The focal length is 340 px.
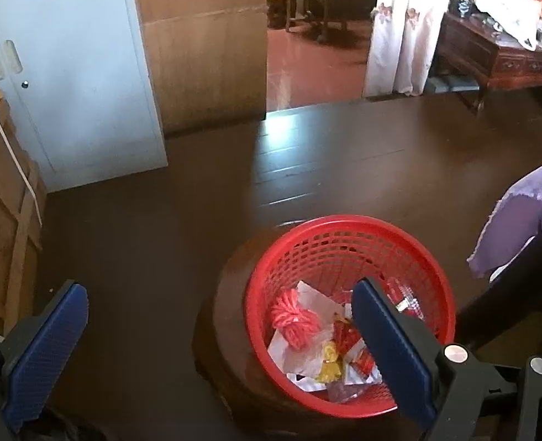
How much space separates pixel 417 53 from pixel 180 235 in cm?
164.7

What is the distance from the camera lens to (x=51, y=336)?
0.078m

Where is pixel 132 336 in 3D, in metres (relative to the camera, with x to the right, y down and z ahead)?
(-0.369, 0.326, 0.845)

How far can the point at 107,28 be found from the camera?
77.9cm

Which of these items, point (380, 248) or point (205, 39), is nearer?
point (380, 248)

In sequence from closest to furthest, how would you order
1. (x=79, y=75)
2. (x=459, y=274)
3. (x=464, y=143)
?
1. (x=79, y=75)
2. (x=459, y=274)
3. (x=464, y=143)

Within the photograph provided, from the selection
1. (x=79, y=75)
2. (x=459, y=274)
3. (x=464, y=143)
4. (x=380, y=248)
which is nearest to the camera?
(x=380, y=248)

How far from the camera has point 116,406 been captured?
0.715 meters

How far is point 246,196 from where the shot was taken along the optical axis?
120.8 cm

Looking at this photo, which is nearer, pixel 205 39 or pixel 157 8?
pixel 157 8

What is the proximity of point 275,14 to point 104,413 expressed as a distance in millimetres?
3215

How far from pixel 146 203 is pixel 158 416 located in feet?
2.351

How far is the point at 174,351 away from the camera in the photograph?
83.2 centimetres

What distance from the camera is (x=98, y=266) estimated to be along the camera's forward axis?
0.962m

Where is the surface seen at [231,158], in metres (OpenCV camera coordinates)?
(-0.156, -0.245, 1.330)

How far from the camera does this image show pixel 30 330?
2.88 inches

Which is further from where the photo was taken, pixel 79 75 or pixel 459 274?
pixel 459 274

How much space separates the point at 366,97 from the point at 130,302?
1.653 metres

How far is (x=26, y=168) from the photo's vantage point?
927 mm

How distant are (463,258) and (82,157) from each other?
1.417 m

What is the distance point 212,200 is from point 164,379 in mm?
631

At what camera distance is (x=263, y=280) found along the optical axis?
0.327 metres

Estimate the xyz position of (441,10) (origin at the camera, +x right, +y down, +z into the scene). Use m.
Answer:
(1.006, -1.110, 1.461)
